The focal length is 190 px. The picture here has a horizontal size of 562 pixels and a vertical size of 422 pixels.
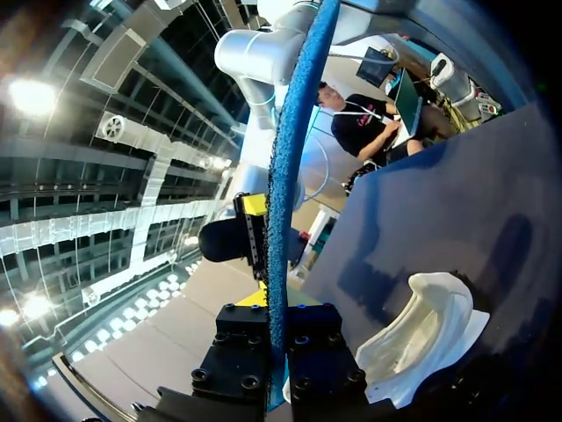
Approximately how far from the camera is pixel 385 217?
473mm

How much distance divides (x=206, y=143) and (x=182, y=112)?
5.494 ft

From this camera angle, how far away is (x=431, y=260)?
229 millimetres

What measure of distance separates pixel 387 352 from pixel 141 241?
6.062 meters

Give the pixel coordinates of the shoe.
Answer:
(421,338)

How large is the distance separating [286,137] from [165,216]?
6.214 m

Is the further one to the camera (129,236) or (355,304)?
(129,236)

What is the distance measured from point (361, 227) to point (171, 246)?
745.7 cm

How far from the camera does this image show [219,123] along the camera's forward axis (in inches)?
231.40

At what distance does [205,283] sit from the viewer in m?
2.392

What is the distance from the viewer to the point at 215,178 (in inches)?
276.29

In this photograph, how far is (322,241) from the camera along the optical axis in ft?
5.816

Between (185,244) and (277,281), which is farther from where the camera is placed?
(185,244)

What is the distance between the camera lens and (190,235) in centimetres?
713.4

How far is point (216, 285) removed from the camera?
2.423 metres

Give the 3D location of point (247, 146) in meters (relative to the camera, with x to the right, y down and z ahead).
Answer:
(-0.356, -0.764, 1.947)

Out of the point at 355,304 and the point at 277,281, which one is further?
the point at 355,304

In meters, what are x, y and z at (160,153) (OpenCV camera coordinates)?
(-3.063, -1.590, 3.887)
